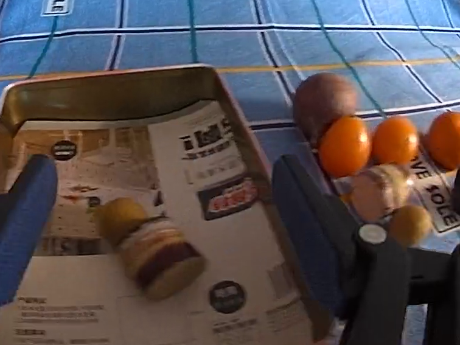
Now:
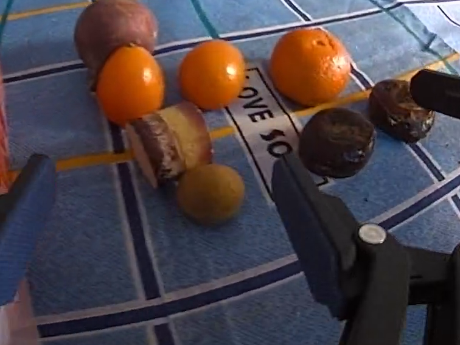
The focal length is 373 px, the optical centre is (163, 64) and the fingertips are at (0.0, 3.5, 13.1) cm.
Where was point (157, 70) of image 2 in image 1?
[368, 136]
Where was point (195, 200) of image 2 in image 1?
[406, 229]
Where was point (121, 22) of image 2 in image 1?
[341, 95]
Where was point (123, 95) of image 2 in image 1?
[344, 154]
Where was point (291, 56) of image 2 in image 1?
[445, 132]
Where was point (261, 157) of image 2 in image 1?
[428, 204]
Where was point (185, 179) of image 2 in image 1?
[399, 215]
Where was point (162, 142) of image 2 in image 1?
[389, 188]
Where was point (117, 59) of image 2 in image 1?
[341, 125]
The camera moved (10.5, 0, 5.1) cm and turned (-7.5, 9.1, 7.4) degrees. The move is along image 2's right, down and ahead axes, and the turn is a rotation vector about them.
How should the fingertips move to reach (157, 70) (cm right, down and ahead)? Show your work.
In image 1: (368, 136)
Lens distortion: too large to triangulate
Depth by eye ≈ 18.7 cm
Right of the camera = (x − centre x) × depth / focal length = (157 − 163) × 18.7 / 373 = -0.3 cm
Down from the camera = (y − centre y) × depth / focal length = (70 − 64) × 18.7 / 373 = 0.3 cm
From the fingertips = (right, down, depth) − fingertips = (-0.3, 0.3, 18.7) − (0.0, 3.5, 13.1) = (-0.3, -3.2, 5.6) cm
Between the fingers? no
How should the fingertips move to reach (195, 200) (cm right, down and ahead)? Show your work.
In image 1: (406, 229)
Lens distortion: too large to triangulate
Depth by eye ≈ 13.9 cm
Right of the camera ≈ 1.3 cm
Down from the camera ≈ 5.4 cm
From the fingertips = (right, down, depth) − fingertips = (1.3, 5.4, 13.9) − (0.0, 3.5, 13.1) = (1.3, 1.9, 0.8) cm
Between the fingers? no
